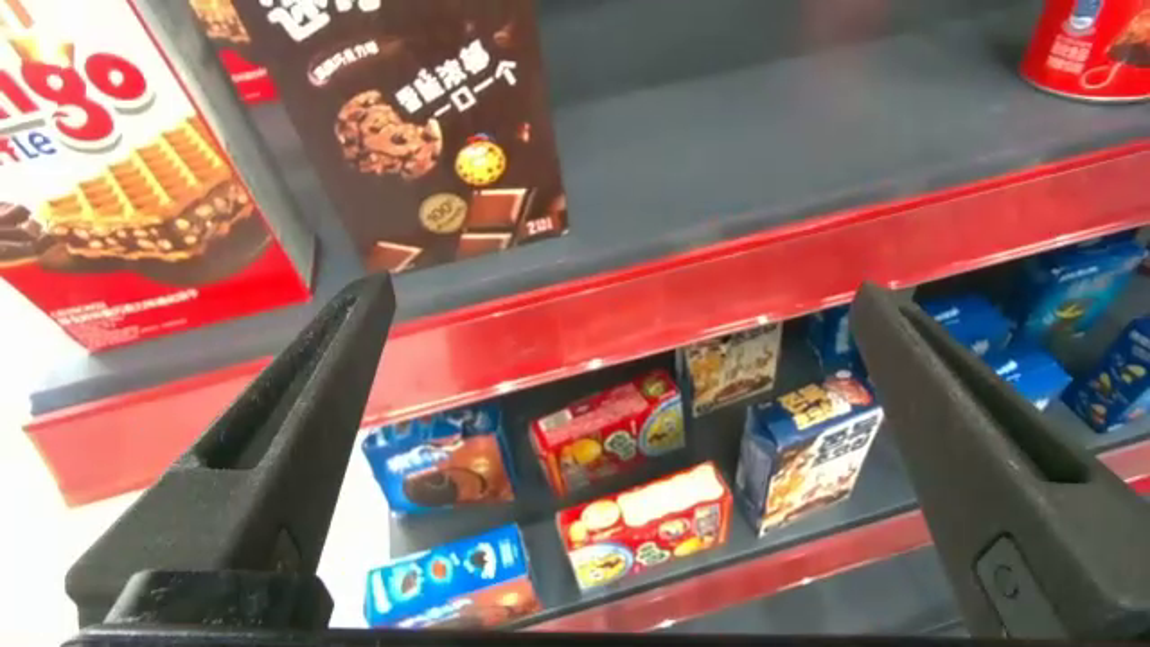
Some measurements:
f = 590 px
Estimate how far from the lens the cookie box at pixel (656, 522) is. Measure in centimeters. 45.9 centimeters.
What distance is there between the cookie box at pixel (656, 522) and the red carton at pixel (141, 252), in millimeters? 380 millimeters.
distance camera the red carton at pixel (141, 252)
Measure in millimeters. 197 millimeters.
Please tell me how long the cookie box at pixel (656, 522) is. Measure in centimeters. 13.5 centimeters.
